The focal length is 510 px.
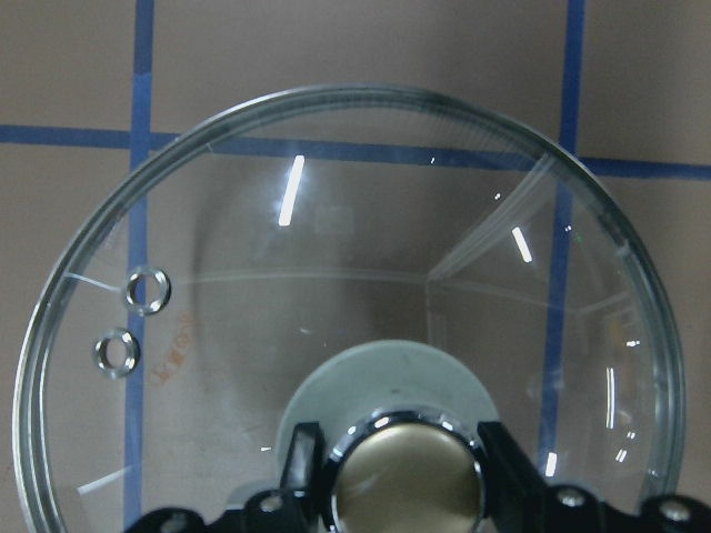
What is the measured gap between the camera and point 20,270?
28.0cm

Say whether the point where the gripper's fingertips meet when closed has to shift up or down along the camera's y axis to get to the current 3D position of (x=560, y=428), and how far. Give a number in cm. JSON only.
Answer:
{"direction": "down", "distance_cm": 3.5}

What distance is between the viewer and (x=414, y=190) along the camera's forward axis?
28.0 cm

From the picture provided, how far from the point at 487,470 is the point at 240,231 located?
187 millimetres

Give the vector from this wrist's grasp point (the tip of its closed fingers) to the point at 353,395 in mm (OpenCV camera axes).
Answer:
(-14, -17, 1)

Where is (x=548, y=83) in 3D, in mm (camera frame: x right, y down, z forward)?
(104, -101, 285)

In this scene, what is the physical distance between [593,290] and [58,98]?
31.3 cm

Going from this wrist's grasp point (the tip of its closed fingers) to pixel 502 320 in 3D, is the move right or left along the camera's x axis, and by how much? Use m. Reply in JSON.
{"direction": "right", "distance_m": 0.068}

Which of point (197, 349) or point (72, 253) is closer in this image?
point (72, 253)

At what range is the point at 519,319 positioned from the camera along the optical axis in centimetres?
29.0

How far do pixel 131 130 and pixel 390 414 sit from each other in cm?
22.0

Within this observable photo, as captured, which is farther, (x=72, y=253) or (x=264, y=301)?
(x=264, y=301)

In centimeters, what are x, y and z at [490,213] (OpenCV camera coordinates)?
(7.1, -2.8, 28.2)

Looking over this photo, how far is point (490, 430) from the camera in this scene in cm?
14.8

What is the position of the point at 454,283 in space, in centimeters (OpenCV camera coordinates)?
(5.3, 1.0, 28.7)

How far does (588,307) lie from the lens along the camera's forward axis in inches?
11.46

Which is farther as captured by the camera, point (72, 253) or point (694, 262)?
point (694, 262)

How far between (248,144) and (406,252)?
10.4 cm

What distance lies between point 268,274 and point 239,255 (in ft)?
0.06

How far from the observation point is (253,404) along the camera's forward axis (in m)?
0.29

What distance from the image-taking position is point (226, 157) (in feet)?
0.91

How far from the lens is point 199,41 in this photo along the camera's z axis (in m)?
0.28

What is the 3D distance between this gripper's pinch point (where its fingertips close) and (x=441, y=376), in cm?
2.9

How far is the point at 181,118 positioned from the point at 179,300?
0.325 ft

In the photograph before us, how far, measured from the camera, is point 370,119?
0.28 metres
